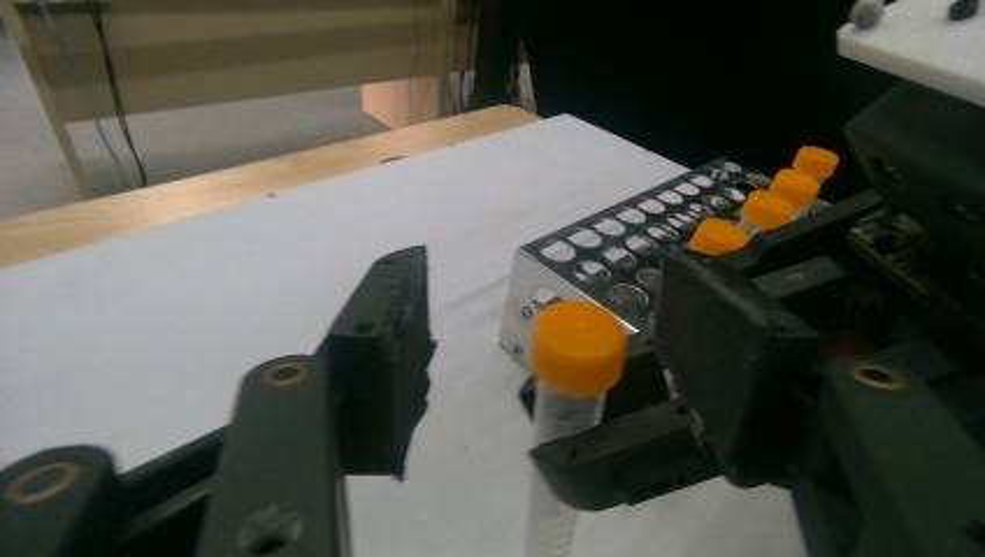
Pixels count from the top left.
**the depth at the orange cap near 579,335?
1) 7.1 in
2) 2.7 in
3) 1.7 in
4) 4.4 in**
4) 4.4 in

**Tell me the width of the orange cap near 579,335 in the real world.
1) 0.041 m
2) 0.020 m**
2) 0.020 m

